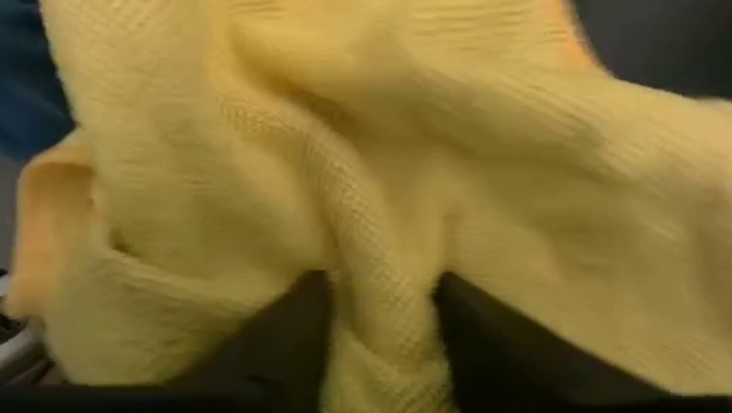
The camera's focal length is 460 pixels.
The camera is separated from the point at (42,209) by ten centimetres.
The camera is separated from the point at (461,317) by nine centimetres.
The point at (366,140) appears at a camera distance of ten centimetres.
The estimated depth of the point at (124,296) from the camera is nine centimetres.
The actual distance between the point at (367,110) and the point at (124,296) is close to six centimetres.
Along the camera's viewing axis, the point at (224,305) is nine centimetres out.
